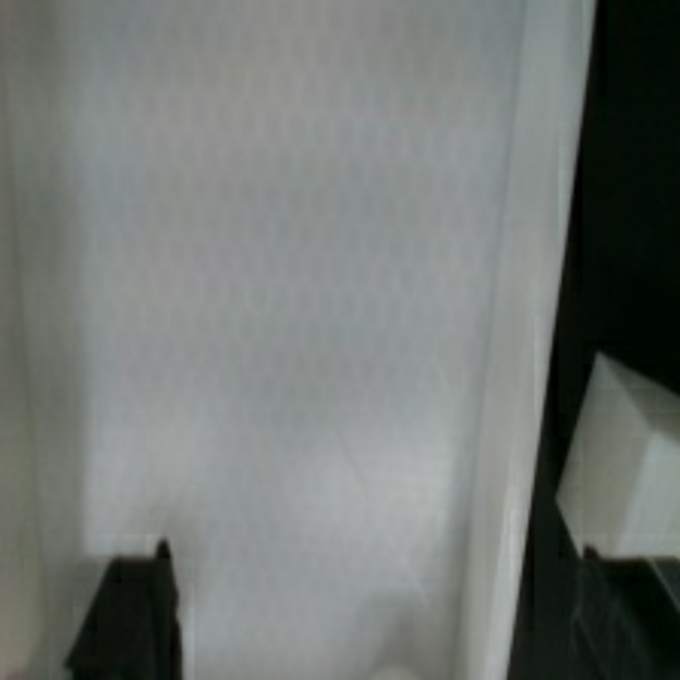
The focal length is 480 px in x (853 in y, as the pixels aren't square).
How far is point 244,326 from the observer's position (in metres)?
0.144

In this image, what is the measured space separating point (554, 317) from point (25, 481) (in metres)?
0.165

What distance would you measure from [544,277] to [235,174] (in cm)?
9.3

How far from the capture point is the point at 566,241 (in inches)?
5.65

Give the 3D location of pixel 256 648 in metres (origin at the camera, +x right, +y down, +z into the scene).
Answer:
(-0.030, 0.061, 0.166)

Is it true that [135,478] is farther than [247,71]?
Yes

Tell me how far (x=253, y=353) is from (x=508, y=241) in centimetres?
7.9

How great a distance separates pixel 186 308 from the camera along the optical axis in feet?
0.469

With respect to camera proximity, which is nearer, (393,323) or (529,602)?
(393,323)

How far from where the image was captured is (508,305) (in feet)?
0.477

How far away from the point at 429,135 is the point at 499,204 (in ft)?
0.078

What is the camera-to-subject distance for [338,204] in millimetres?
138

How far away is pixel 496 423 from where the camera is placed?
15.2cm

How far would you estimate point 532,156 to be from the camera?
0.138 meters

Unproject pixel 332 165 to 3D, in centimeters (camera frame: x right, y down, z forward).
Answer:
(-0.4, -2.7, 13.6)

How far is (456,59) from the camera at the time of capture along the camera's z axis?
132mm

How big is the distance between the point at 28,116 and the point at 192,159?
0.045 meters

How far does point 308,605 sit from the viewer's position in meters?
0.163

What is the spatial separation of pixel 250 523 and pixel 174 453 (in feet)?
0.089

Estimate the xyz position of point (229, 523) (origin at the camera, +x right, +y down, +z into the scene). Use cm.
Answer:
(-3.8, 3.5, 15.7)

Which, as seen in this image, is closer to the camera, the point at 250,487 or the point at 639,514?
the point at 639,514
